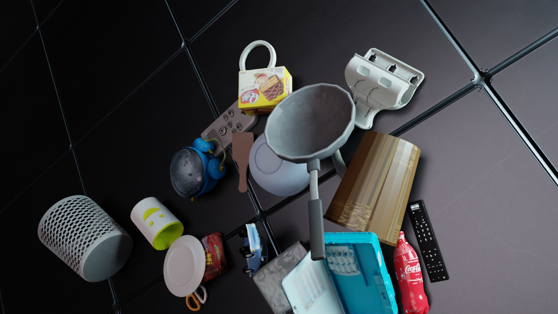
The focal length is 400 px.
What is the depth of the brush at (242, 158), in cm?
89.8
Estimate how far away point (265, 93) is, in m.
0.826
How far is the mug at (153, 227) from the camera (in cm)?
95.9
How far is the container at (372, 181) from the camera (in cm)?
69.5
